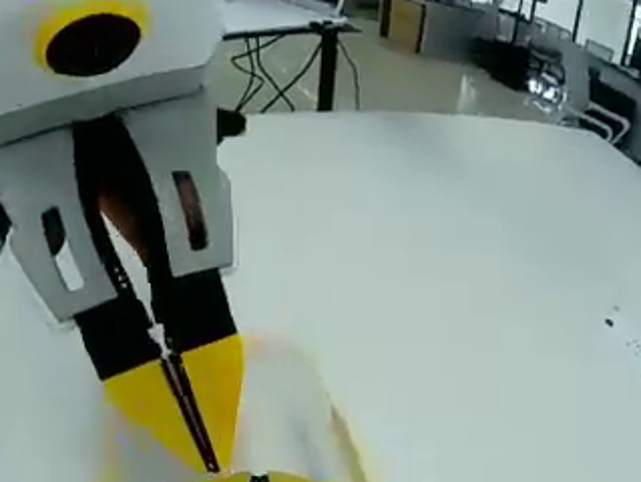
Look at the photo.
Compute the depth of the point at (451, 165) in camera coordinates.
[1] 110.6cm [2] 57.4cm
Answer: 2
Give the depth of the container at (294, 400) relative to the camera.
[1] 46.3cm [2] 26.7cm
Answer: 2
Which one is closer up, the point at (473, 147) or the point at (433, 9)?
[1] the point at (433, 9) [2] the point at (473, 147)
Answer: 2
